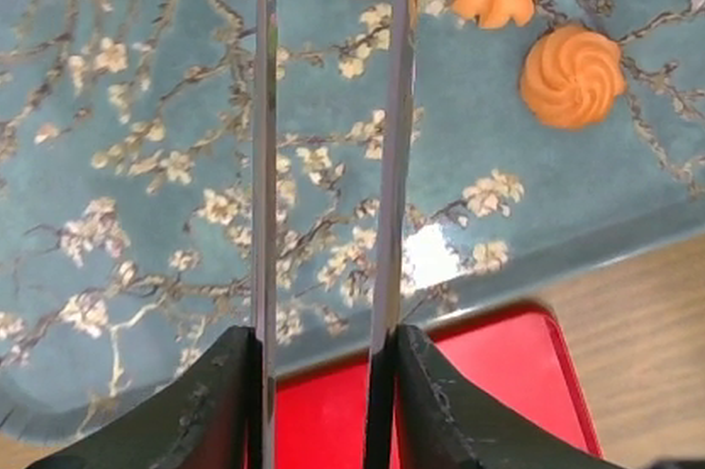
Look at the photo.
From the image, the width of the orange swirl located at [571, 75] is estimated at 4.0 cm.
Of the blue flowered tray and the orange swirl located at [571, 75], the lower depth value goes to the orange swirl.
